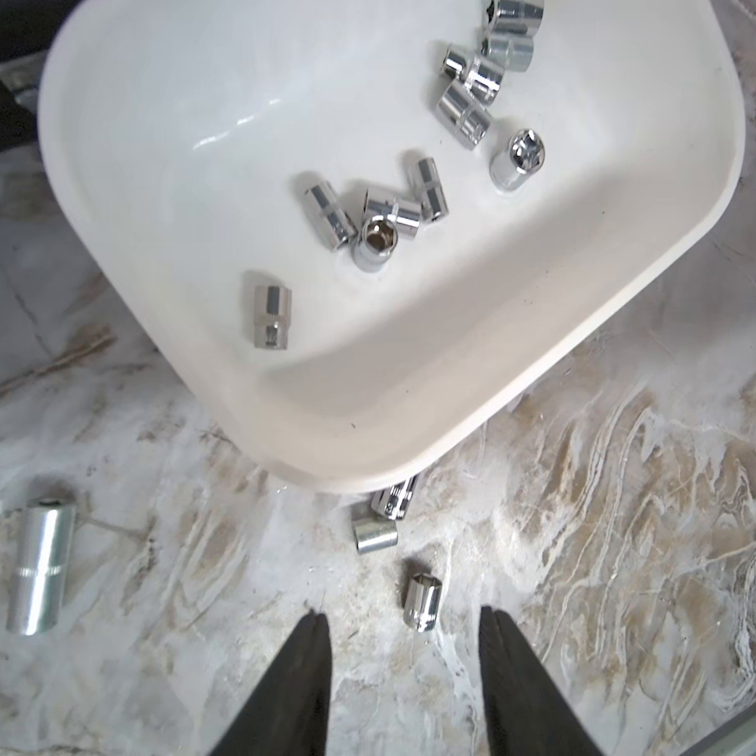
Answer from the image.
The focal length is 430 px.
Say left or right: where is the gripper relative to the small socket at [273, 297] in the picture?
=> right
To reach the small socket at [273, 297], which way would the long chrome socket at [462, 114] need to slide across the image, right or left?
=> left
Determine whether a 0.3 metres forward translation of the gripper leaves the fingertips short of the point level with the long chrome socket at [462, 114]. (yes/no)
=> no
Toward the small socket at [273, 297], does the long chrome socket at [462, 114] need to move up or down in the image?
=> down
